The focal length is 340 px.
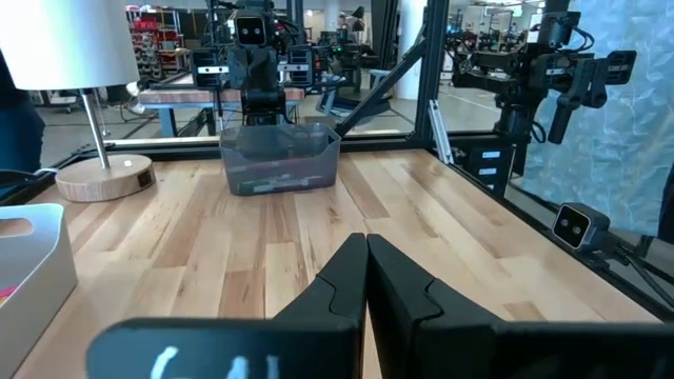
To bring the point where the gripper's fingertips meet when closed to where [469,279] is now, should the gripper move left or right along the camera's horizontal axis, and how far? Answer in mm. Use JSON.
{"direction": "right", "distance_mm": 129}

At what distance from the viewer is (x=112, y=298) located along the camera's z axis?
0.331 m

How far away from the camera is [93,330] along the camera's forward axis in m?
0.296

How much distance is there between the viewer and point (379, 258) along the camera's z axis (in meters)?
0.087

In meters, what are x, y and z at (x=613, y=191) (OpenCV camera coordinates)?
(1.678, -0.012, 2.067)

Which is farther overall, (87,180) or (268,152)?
(268,152)

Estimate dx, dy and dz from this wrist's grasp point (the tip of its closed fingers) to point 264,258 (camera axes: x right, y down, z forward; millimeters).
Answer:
(-97, 57, 287)

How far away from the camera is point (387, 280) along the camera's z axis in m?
0.078

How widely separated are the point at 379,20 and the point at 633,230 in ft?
9.498

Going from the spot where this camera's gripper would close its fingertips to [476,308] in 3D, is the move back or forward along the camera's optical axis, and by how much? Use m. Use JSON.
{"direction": "back", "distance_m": 0.047}

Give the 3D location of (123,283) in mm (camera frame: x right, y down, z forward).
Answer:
(-225, 95, 353)

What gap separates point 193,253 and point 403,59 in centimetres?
55.5

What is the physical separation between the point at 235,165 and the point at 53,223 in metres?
0.238

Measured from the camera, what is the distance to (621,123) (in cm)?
194.4

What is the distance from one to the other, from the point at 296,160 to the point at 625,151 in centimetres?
224.2

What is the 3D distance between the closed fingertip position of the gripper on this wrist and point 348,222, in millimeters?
366

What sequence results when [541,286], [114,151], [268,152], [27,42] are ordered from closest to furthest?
[541,286] < [27,42] < [268,152] < [114,151]

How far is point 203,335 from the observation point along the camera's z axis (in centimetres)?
3.4

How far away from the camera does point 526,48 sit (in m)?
0.746

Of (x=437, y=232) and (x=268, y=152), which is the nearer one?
(x=437, y=232)

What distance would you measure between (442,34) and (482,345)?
761mm

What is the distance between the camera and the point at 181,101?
1708mm

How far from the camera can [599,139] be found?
6.843 ft

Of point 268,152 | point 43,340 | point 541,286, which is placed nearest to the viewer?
point 43,340

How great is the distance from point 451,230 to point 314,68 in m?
0.329

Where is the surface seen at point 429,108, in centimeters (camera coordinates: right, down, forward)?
(19.8, -18.6, 75.3)

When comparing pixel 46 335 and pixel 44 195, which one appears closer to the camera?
pixel 46 335
